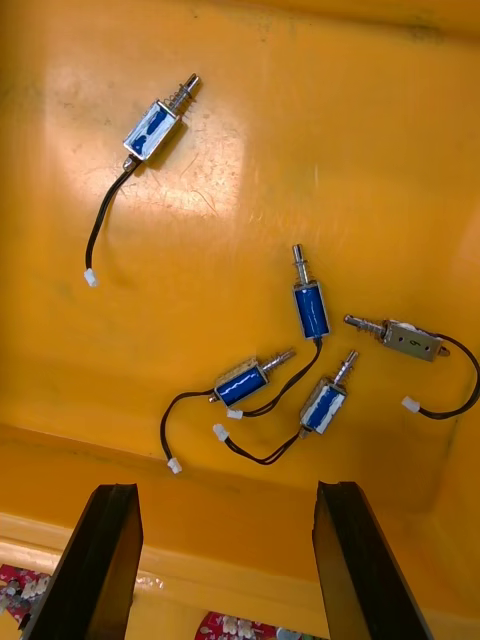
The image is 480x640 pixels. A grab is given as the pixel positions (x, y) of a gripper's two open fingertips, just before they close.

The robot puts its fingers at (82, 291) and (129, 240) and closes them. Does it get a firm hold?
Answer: Yes

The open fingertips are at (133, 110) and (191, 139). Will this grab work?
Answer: Yes

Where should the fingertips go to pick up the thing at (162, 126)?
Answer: [[105, 107], [175, 197]]

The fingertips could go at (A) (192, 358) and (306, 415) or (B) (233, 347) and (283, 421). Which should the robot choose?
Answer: B

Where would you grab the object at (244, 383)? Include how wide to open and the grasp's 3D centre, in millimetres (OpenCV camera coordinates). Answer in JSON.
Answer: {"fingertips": [[232, 348], [280, 423]], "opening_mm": 55, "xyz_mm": [16, 46, 236]}

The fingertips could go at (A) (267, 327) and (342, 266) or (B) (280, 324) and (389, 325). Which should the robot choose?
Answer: A

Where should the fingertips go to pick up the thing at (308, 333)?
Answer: [[280, 349], [351, 276]]

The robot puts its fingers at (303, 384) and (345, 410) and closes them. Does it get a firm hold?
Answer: Yes

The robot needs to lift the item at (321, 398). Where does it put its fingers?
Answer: [[298, 378], [354, 411]]

